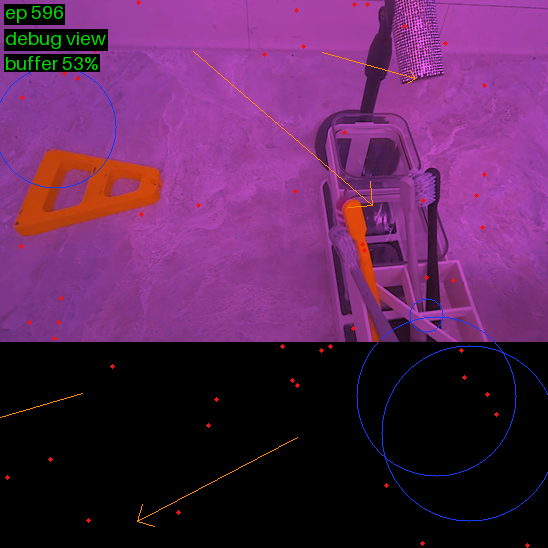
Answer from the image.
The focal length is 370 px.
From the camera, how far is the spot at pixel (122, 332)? 34.6 cm
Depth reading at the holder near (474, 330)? 22.8 cm
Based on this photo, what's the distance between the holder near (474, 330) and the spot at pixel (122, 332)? 28.4 cm
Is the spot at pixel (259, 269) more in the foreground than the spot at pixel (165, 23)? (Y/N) Y
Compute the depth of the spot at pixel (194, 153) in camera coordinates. 46.8 cm
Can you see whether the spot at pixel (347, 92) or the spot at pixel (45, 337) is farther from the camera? the spot at pixel (347, 92)
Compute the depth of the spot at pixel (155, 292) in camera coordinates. 36.6 cm
